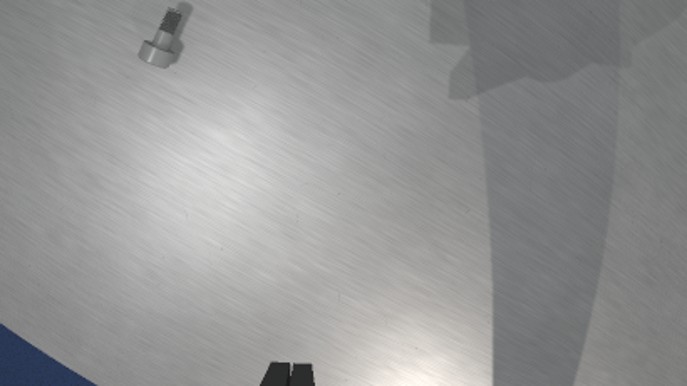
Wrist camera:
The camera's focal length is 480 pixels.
**If I wanted my jaws lined up with the bolt located at (161, 41), how far would I slide sideways in inches?**
4.0 left

**how far is the bolt located at (161, 41) in front of gripper along the direction its pointing
Report lengths in inches. Digits only.**
7.8

**If the hand keeps moving straight where it points, how far until the fingertips are level with point (547, 318) in inches? Digits only.**
8.5

**Please say if point (662, 225) is on the left or right of the tool.**
right

